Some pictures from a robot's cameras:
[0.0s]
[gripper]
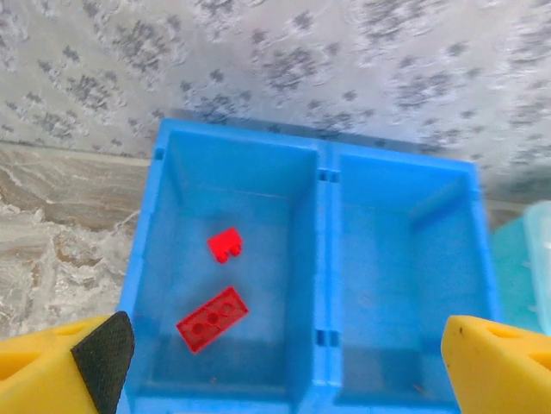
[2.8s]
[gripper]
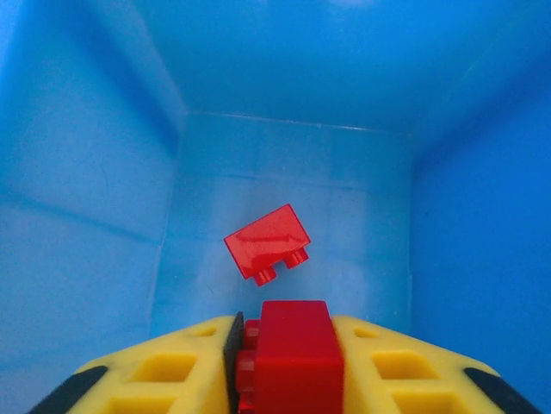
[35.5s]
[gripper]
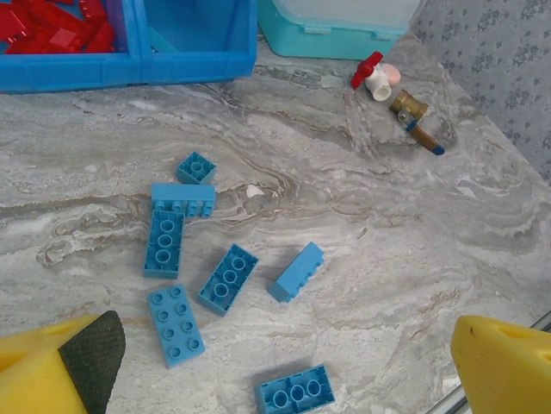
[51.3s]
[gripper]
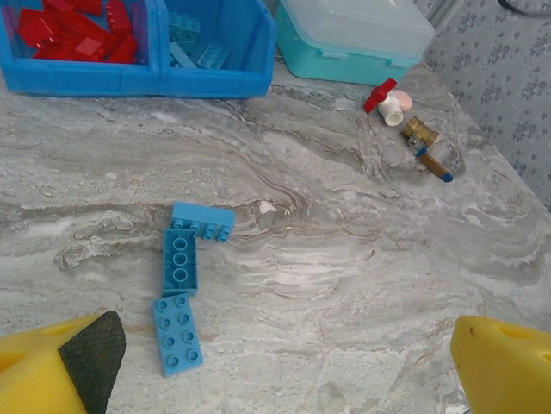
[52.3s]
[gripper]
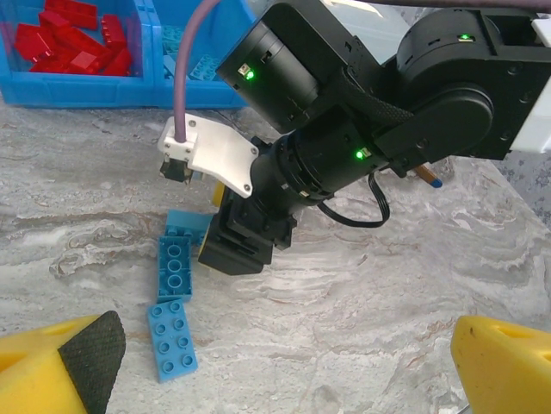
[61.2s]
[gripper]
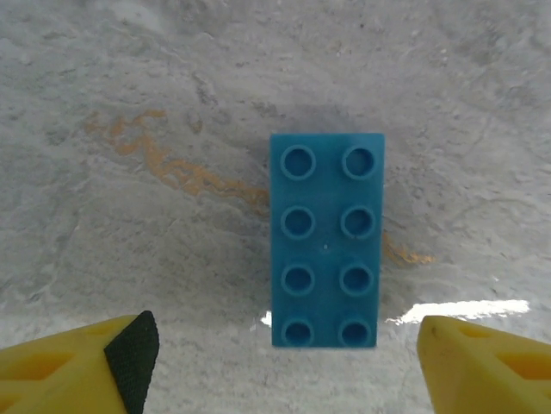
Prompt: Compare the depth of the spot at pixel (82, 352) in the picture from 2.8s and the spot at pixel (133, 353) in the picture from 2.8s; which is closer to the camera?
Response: spot at pixel (133, 353) in the picture from 2.8s

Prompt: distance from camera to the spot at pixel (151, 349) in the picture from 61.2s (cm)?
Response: 9.1

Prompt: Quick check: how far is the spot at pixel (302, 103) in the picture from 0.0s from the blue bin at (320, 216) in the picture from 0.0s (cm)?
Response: 10.6

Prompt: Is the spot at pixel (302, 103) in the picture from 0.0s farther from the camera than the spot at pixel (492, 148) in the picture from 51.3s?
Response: no

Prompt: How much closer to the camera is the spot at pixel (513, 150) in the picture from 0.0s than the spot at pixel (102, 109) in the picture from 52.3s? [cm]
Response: 6.8

